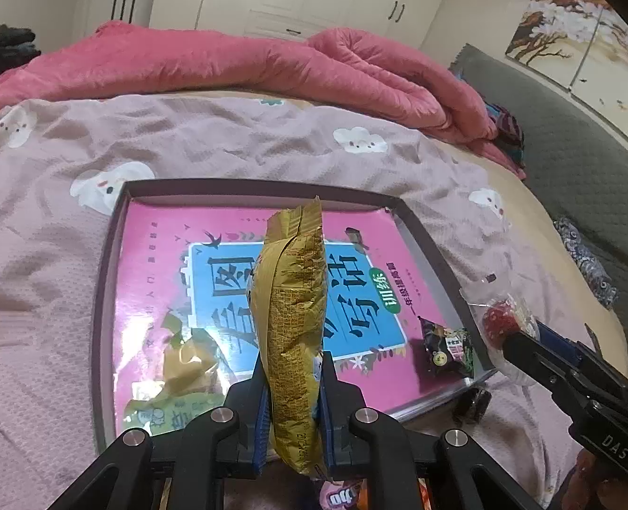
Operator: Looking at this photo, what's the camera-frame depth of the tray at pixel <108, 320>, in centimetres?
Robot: roughly 14.9 centimetres
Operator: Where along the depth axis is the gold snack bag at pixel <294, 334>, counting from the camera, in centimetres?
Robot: roughly 8.6 centimetres
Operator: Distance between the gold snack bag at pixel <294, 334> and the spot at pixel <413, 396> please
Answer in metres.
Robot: roughly 0.163 metres
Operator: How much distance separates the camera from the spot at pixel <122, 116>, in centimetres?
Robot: roughly 29.2 centimetres
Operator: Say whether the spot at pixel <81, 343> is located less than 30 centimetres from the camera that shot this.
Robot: yep
